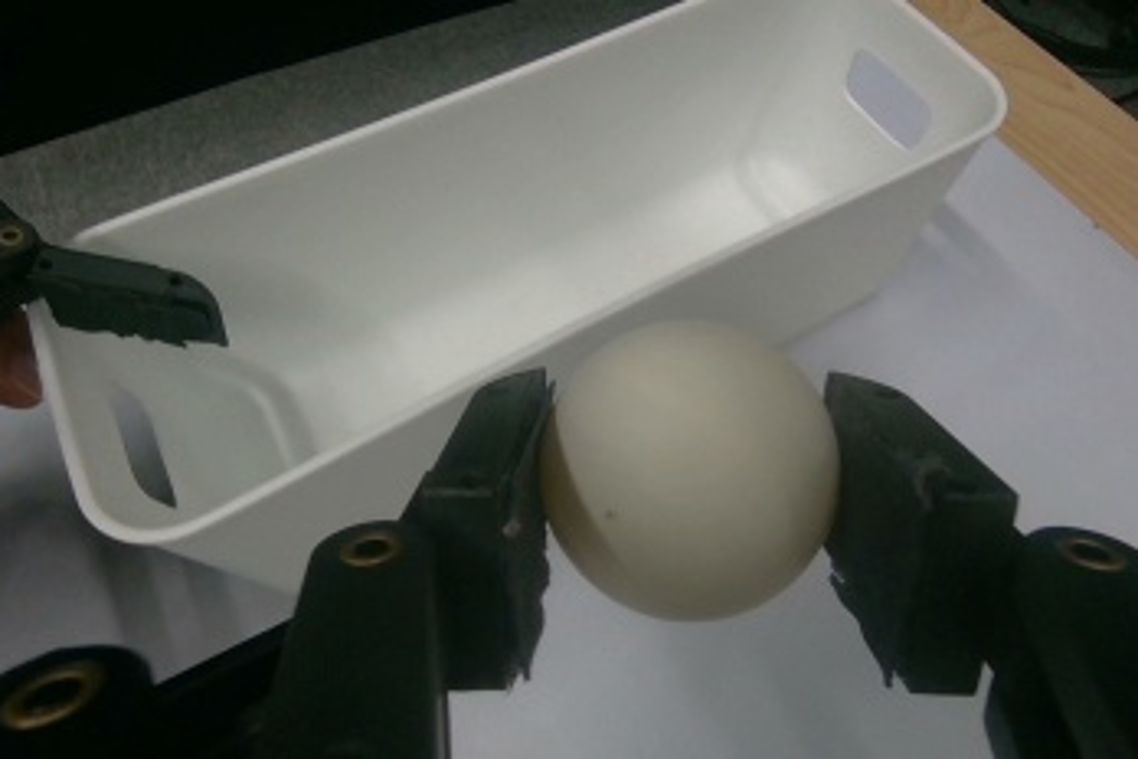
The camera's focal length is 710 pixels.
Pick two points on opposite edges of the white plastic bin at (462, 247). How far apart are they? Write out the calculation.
Real size ≈ 27.4 cm
Opposite edges: (67, 458), (1005, 100)
Size in the image = √((1005 − 67)² + (458 − 100)²) = 1004 px
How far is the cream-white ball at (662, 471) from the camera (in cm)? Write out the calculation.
Real size ≈ 3.7 cm
Opposite edges: (544, 471), (838, 471)
Size in the image = 838 − 544 = 294 px
Distance = focal length × real size / size in the image = 710 × 3.7 / 294 = 8.9 cm
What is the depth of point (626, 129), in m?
0.270
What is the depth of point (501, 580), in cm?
7.6
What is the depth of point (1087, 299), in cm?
30.0
